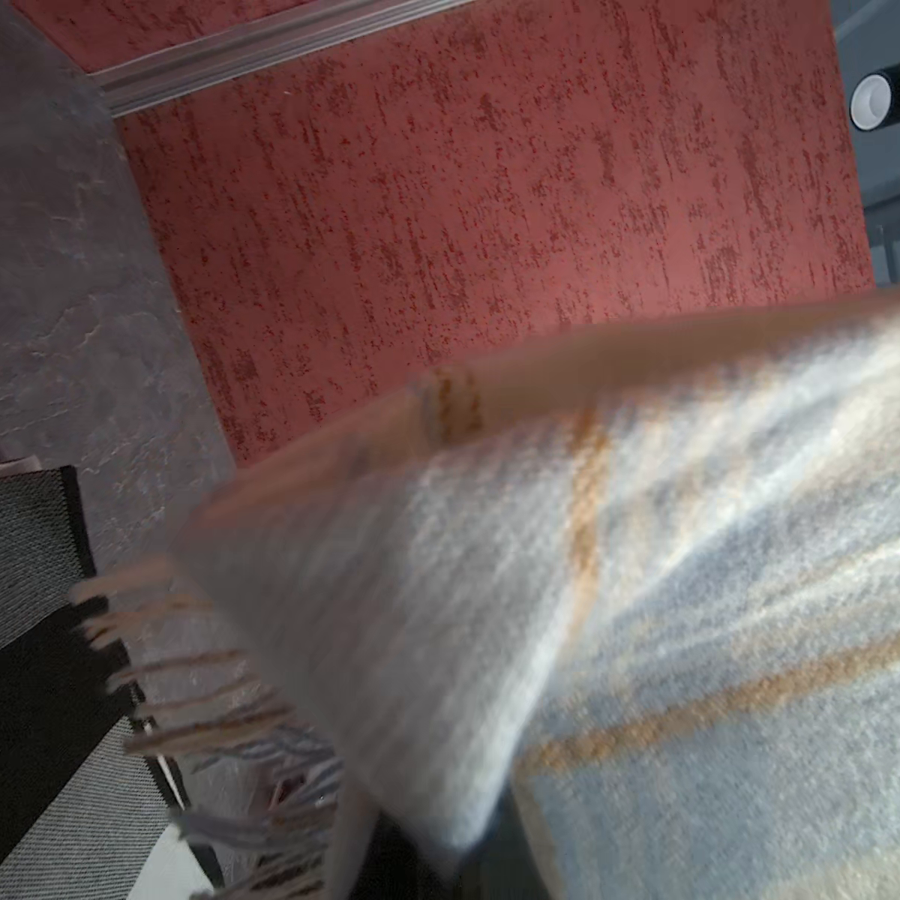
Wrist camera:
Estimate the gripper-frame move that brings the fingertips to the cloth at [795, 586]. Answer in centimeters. Right 6.1 centimetres, up 2.7 centimetres and forward 0.7 centimetres
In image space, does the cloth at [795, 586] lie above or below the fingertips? Above
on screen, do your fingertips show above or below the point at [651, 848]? Above
